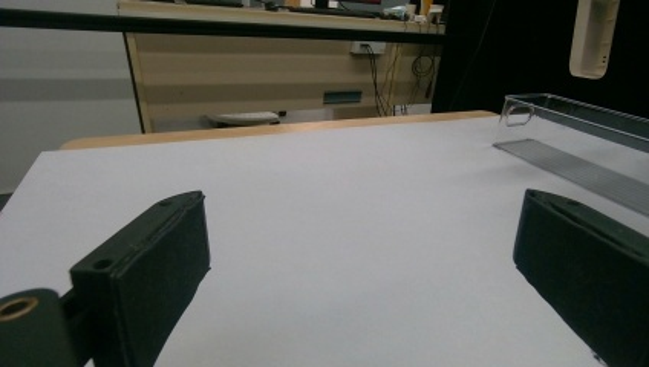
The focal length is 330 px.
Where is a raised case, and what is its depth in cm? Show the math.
Pixel: (593, 38)
Endpoints: (573, 35), (610, 40)
Size in pixels = sqrt((610 - 573)^2 + (40 - 35)^2) = 37 px
Physical size ≈ 3.8 cm
Depth = focal length * physical size / size in pixels = 330 * 3.8 / 37 = 33.9 cm
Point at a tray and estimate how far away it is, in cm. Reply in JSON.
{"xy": [567, 123], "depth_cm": 39.9}
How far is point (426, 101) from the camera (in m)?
1.848
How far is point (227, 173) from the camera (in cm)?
35.1
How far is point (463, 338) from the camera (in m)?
0.191
